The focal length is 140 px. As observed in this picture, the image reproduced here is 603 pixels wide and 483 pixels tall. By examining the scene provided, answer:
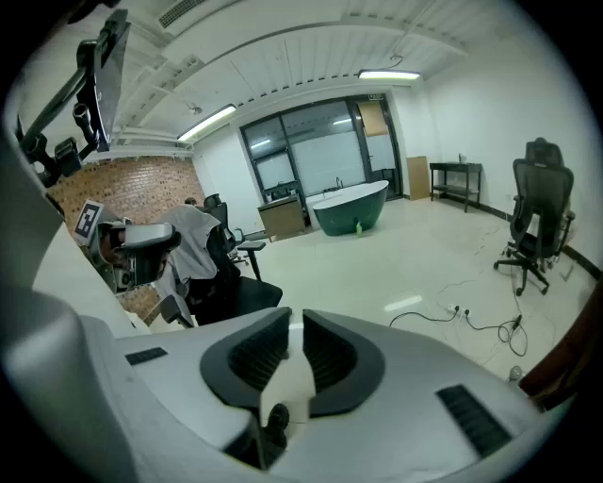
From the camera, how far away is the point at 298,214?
2464 millimetres

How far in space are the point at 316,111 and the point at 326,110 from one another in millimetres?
230

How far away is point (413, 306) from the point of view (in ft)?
2.67

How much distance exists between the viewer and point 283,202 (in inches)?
93.75

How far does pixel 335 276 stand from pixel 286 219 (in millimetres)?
1478

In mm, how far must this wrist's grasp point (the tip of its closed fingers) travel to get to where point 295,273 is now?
1569

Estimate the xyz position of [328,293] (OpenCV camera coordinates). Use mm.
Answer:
(262, 478, 1210)

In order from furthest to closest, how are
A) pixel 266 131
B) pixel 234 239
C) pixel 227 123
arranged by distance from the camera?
pixel 266 131 > pixel 227 123 > pixel 234 239

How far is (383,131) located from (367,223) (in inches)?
94.64

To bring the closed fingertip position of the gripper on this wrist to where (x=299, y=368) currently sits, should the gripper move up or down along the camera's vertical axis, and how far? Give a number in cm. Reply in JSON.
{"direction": "down", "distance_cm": 74.2}

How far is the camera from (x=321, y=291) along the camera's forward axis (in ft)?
4.13

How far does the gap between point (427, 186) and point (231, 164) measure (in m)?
4.48

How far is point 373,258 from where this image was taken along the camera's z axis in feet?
4.74

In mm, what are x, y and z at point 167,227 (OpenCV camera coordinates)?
(-189, -18, 160)

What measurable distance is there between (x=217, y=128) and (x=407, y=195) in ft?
14.93

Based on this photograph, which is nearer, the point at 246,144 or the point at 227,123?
the point at 227,123

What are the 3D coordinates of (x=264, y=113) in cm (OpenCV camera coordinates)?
(-73.5, -268.3, 235.7)

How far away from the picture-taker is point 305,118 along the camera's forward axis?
2.52m

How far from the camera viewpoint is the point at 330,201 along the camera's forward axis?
7.859 feet

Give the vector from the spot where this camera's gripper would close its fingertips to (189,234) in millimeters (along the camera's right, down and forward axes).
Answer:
(-687, -92, 663)

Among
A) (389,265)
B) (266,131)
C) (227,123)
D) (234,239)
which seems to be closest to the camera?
(389,265)

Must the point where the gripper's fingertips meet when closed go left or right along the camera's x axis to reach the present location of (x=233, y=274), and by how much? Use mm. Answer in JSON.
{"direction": "left", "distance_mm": 490}

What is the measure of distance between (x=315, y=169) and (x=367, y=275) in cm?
260.6

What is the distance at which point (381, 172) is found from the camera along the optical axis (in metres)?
2.86

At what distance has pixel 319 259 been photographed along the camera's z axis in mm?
1745

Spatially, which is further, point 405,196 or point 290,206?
point 405,196

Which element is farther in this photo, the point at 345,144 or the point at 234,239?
the point at 345,144
